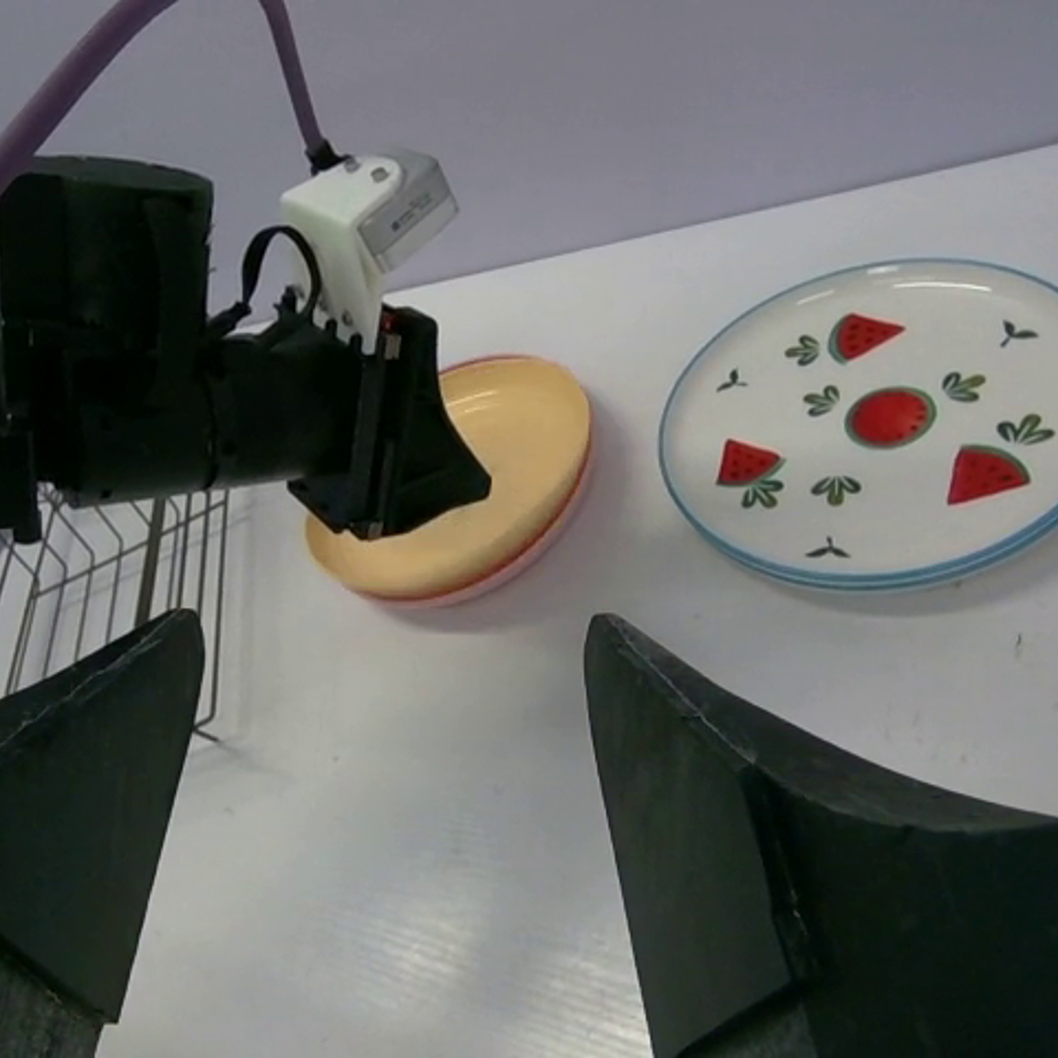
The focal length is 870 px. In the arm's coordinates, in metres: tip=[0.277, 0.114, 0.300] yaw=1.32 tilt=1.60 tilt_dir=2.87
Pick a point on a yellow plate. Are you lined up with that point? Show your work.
Yellow plate: at (519, 408)
Where the gripper would land if lowered vertically: (774, 999)
Offset right in the picture ≈ -0.071 m
Offset up in the picture ≈ 0.362 m
Picture right, in the arm's axes = (cos(yaw), sin(yaw)) = (cos(1.32), sin(1.32)) = (0.248, 0.969)
Picture up, in the arm's axes = (-sin(yaw), cos(yaw)) = (-0.969, 0.248)
Move = offset right × picture right + offset up × picture up = -0.071 × (0.248, 0.969) + 0.362 × (-0.969, 0.248) = (-0.368, 0.021) m
New position = tip + move = (0.277, 0.114) + (-0.368, 0.021) = (-0.091, 0.135) m
Distance to move = √((-0.368)² + 0.021²) = 0.369 m
Lined up (within 0.02 m)? 0.369 ≥ 0.02, so no
